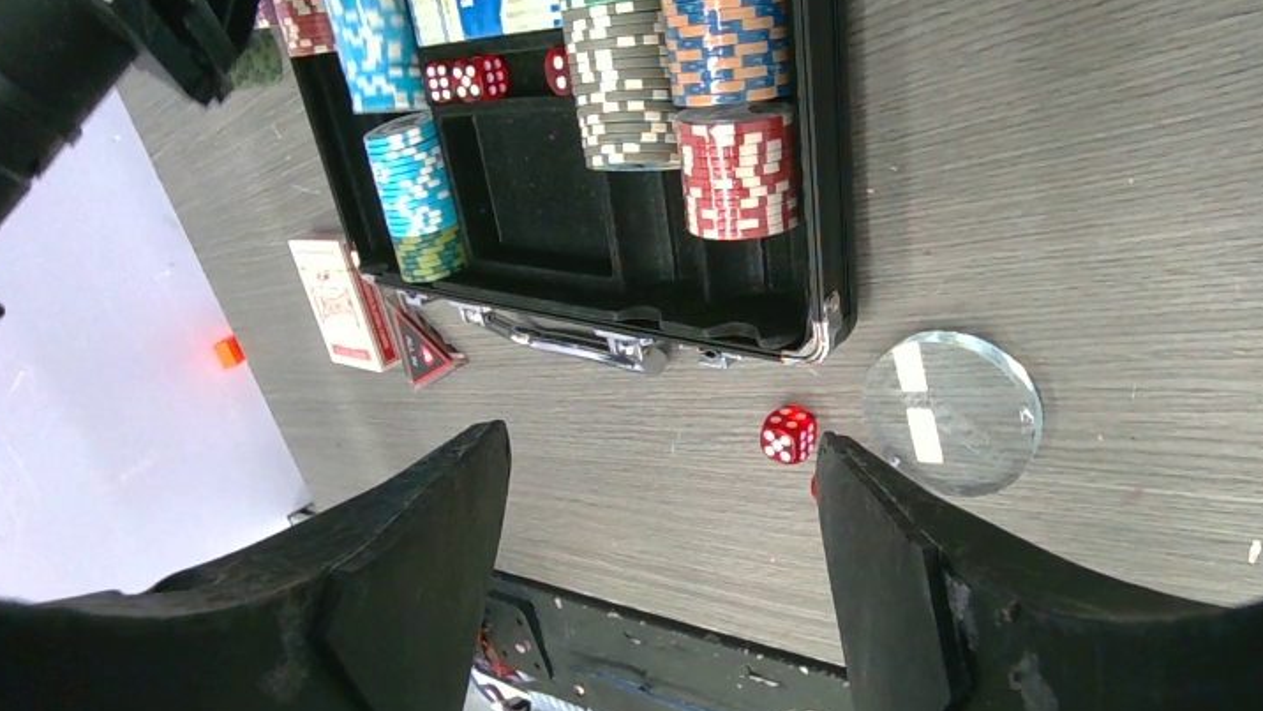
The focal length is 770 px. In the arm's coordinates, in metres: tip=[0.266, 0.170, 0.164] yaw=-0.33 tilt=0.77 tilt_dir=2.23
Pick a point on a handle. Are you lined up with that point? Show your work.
Handle: pixel (628, 353)
Going straight down, the gripper lands at: (950, 241)
Error right in the picture: about -0.116 m
Error up in the picture: about -0.067 m
Picture right, in the arm's axes = (cos(yaw), sin(yaw)) = (cos(-0.33), sin(-0.33)) = (0.946, -0.324)
Picture up, in the arm's axes = (-sin(yaw), cos(yaw)) = (0.324, 0.946)
Move = error right * picture right + error up * picture up = -0.116 * (0.946, -0.324) + (-0.067) * (0.324, 0.946) = (-0.131, -0.026) m
New position = tip + move = (0.266, 0.170) + (-0.131, -0.026) = (0.135, 0.144) m
Length of the move = sqrt((-0.131)^2 + (-0.026)^2) = 0.134 m
Lined up (within 0.02 m)? 0.134 >= 0.02, so no
